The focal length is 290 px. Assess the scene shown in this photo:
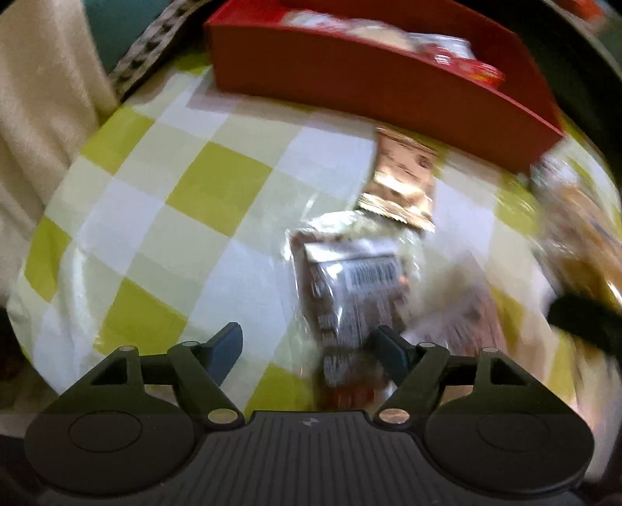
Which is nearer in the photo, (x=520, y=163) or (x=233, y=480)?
(x=233, y=480)

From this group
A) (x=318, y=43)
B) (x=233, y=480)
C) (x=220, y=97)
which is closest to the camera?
(x=233, y=480)

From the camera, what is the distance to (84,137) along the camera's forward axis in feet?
0.55

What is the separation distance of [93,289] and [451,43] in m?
0.39

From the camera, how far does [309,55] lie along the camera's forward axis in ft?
0.54

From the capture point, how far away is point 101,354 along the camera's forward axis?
147 millimetres

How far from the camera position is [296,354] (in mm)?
163

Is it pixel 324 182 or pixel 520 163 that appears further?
pixel 520 163

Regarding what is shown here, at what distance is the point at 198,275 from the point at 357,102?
17.3cm

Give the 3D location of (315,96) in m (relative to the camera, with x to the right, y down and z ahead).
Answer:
(0.006, -0.130, 0.201)

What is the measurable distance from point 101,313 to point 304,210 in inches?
5.95

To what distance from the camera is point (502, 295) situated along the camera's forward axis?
182 millimetres

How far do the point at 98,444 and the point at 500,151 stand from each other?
0.30 metres

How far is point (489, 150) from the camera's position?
0.21 metres

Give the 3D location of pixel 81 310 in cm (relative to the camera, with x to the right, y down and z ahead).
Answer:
(-15.3, 3.2, 15.0)

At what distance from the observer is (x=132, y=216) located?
0.17 meters

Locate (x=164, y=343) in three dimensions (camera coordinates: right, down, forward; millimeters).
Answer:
(-87, 49, 155)

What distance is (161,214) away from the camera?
0.17m

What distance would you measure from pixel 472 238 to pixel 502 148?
99 mm

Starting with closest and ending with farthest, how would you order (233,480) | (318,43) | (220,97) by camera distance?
(233,480), (318,43), (220,97)

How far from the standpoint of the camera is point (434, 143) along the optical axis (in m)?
0.21

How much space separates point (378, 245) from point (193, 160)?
0.14 meters

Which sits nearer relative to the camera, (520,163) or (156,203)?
(156,203)
